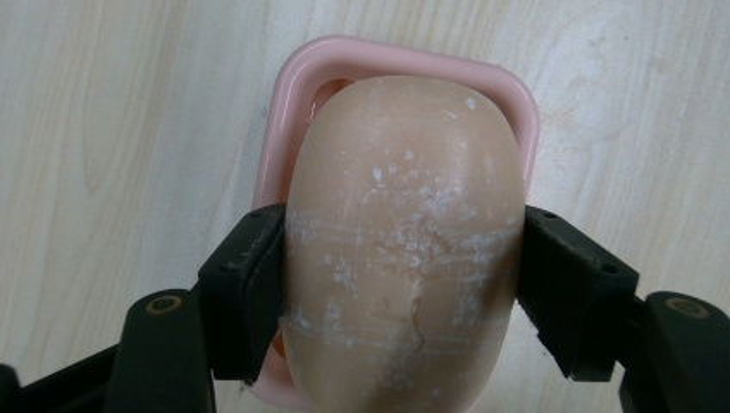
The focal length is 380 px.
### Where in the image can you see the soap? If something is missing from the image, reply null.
column 405, row 250

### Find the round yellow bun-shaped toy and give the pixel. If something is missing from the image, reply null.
null

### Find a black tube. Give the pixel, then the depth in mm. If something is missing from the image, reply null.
null

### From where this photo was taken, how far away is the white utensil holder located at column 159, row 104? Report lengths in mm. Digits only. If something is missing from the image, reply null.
null

